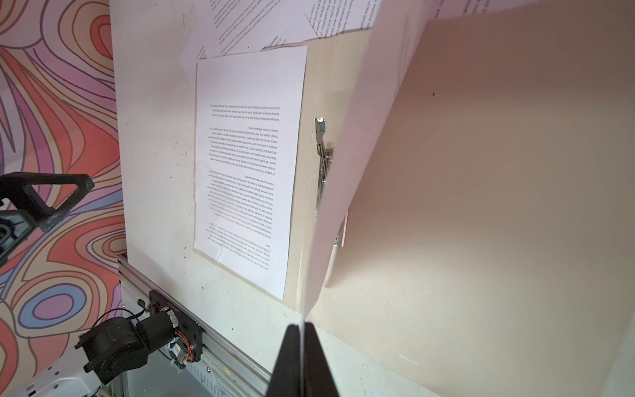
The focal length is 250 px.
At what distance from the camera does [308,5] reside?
0.27 m

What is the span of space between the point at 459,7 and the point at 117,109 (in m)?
0.69

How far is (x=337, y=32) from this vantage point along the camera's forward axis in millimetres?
257

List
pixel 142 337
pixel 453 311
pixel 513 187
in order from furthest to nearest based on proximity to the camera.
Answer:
pixel 142 337 > pixel 453 311 > pixel 513 187

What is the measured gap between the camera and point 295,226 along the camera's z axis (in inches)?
12.44

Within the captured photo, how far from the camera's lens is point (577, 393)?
19.6cm

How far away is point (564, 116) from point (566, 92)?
1.4cm

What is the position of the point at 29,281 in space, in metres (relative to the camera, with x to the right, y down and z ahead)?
(-0.660, 0.178, 0.514)

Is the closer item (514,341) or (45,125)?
(514,341)

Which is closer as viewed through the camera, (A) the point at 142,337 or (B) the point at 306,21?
(B) the point at 306,21

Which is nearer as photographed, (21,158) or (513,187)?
(513,187)

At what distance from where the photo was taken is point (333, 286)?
11.62 inches

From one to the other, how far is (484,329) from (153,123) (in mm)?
587

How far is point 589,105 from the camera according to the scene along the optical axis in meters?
0.17

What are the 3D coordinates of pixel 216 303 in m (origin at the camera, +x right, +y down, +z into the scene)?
(-0.181, 0.175, 0.428)

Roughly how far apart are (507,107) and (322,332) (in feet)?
0.93

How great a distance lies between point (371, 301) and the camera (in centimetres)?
27.2

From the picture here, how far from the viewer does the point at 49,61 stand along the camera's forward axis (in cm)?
49.2

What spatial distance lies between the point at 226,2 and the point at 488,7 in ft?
1.03

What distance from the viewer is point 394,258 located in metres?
0.25

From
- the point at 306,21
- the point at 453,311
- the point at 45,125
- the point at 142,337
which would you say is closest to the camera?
the point at 453,311

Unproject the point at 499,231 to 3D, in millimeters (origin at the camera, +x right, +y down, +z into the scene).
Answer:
(142, 24, 207)

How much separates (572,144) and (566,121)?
0.57 inches
